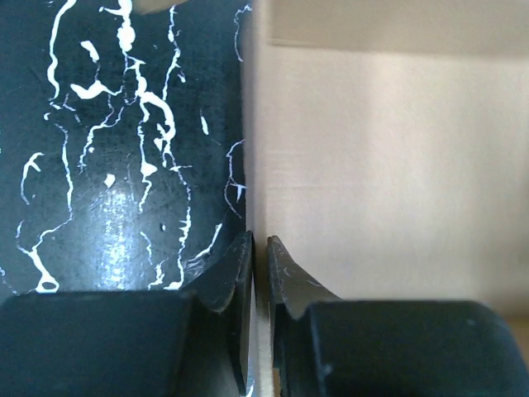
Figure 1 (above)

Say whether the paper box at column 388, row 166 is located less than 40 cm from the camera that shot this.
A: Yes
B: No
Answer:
A
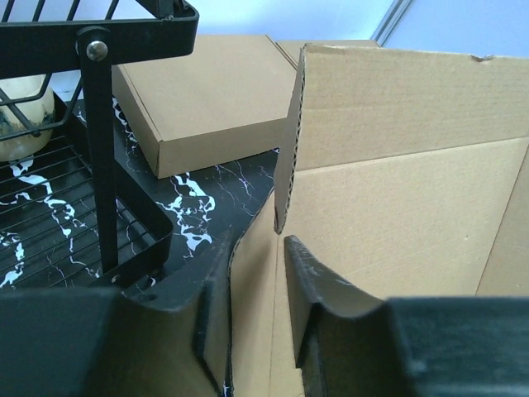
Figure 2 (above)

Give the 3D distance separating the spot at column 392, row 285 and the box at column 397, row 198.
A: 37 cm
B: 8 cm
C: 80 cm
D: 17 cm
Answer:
B
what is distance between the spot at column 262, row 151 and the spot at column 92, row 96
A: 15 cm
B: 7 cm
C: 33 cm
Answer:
C
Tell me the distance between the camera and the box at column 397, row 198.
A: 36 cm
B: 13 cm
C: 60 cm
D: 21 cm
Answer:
D
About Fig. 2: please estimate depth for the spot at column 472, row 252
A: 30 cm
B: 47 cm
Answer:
A
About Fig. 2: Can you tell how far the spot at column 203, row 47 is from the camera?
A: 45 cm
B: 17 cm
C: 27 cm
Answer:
A
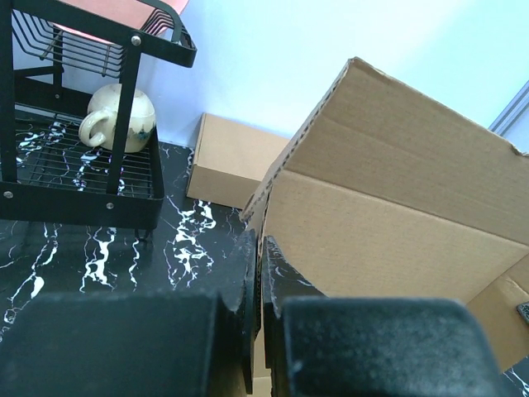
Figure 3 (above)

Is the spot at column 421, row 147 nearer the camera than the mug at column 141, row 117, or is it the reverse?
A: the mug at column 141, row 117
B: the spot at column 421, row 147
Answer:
B
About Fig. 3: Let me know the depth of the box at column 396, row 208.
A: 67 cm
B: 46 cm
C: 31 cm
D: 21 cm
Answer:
D
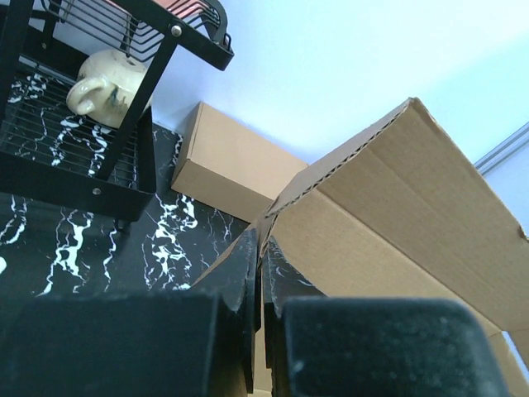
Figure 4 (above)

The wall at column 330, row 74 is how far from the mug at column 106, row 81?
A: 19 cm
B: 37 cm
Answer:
B
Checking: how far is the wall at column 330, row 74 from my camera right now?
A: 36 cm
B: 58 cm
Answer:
B
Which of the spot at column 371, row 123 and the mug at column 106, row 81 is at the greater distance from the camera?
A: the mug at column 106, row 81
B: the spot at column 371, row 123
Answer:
B
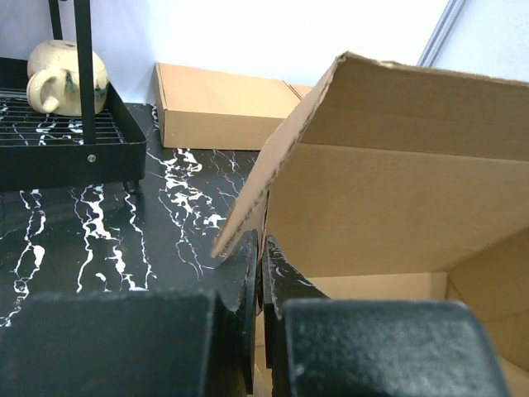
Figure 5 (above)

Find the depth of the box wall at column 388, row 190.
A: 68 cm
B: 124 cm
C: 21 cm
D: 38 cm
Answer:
C
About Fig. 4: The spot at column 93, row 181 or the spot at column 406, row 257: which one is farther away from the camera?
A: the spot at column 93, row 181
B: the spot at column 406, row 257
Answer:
A
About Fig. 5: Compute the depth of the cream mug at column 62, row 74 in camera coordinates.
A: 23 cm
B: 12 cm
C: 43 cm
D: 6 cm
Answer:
C
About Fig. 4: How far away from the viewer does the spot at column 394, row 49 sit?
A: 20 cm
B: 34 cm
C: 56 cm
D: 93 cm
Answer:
C
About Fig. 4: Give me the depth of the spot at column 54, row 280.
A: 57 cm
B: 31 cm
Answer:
B
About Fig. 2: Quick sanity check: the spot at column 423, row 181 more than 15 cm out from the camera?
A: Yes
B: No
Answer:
A
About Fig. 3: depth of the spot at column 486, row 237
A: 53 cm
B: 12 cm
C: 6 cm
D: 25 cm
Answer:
D
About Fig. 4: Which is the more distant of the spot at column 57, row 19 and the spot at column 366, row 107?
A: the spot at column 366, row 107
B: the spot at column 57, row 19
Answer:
A
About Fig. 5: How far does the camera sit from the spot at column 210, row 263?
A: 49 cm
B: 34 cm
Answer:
B
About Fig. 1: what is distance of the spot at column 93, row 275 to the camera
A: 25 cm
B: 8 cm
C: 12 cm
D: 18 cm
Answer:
D
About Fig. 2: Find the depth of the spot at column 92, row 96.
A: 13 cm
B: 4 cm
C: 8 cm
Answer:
A
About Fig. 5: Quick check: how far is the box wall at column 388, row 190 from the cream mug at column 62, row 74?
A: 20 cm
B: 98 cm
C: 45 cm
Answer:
C
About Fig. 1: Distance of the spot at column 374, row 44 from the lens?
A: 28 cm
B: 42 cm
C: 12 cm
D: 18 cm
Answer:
D
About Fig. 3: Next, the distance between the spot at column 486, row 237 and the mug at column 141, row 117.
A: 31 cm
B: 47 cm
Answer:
B
